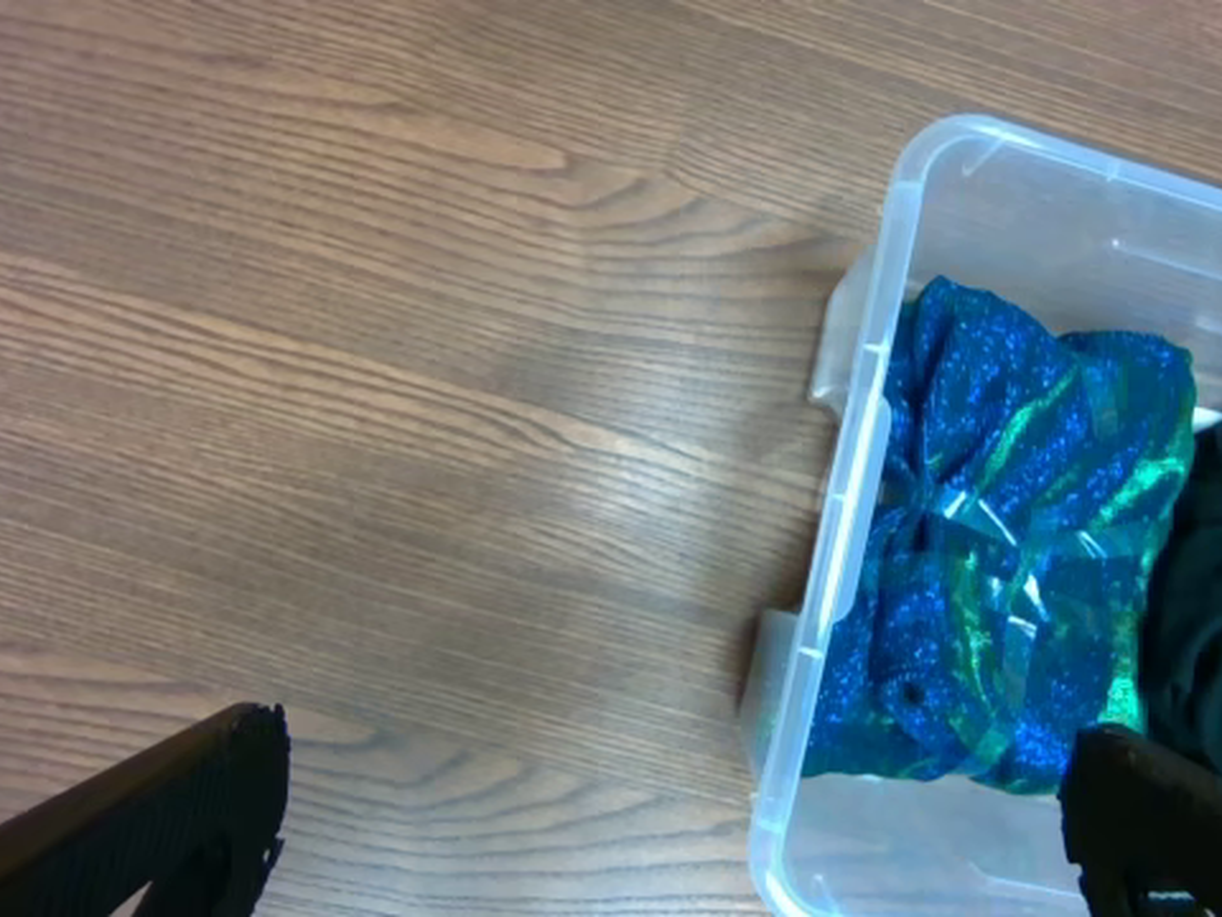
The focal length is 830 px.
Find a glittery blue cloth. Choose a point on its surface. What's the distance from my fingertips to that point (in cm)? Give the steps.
Where the fingertips would meet: at (674, 753), depth ≈ 9.5 cm
Glittery blue cloth: at (981, 650), depth ≈ 32.7 cm
Ahead = object depth - fingertip depth = 32.7 - 9.5 = 23.2 cm
Right of the fingertips ≈ 11.9 cm
Down from the fingertips ≈ 4.2 cm
Total distance = √(ahead² + right² + down²) = √(23.2² + 11.9² + 4.2²) = 26.4 cm
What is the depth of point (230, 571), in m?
0.373
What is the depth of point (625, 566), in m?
0.394
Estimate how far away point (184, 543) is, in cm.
37.1
